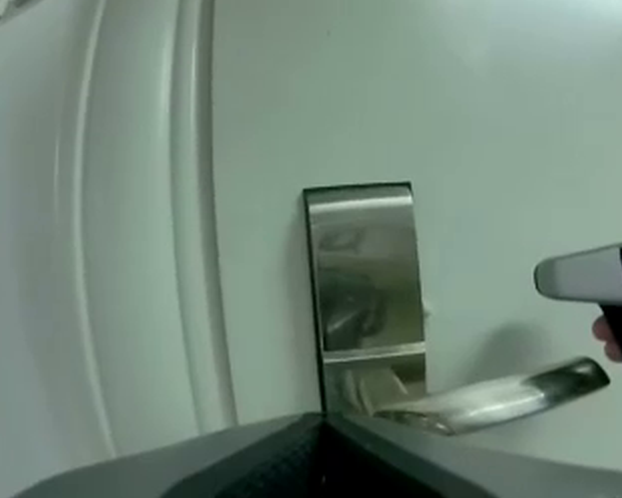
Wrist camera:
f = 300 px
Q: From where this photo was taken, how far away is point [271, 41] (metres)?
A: Approximately 0.191 m.
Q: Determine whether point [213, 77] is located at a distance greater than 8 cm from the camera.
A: Yes.
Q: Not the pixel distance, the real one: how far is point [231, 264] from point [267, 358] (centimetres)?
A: Approximately 6.3 cm.
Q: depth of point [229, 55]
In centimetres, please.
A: Approximately 19.1 cm.
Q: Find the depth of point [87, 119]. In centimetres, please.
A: Approximately 17.4 cm.
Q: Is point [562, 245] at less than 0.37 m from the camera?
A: Yes.
